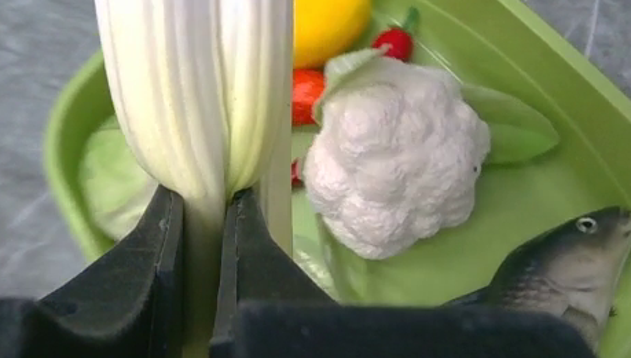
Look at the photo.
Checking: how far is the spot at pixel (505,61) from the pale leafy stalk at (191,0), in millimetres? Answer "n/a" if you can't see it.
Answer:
294 millimeters
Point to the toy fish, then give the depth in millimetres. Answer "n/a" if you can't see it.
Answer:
(564,269), 347 millimeters
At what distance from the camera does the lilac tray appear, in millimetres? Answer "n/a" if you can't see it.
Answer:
n/a
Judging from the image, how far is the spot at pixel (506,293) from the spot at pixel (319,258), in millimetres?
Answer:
114 millimeters
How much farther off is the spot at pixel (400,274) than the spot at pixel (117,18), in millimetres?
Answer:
280 millimeters
